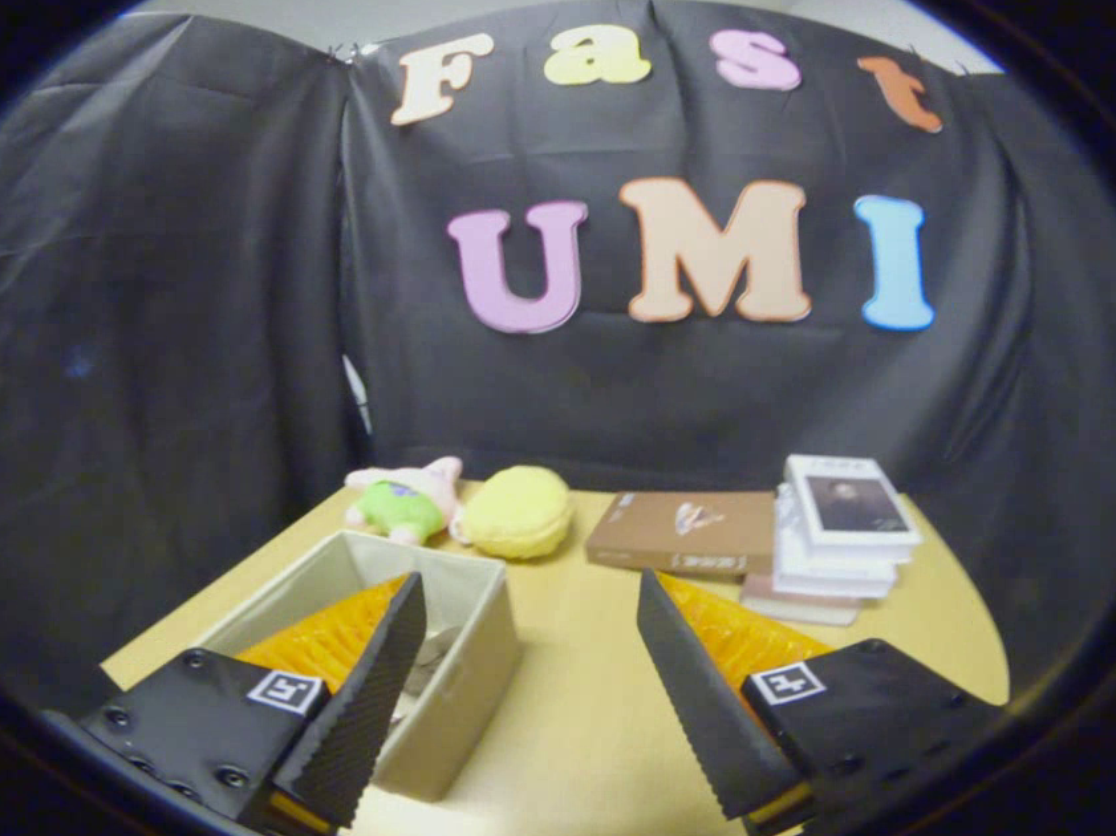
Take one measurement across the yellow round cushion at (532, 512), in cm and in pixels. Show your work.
Actual size ≈ 15.5 cm
Endpoints: (462, 512), (572, 512)
Size in the image = 572 - 462 = 110 px
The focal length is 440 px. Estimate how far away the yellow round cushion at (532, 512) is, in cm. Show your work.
Distance = focal length · actual size / size in the image = 440 · 15.5 / 110 = 62.0 cm
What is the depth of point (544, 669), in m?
0.399
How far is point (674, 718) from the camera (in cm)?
31.3
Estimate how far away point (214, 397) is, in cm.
63.9
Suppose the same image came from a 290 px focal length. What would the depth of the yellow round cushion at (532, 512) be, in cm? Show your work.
Distance = focal length · actual size / size in the image = 290 · 15.5 / 110 = 40.9 cm
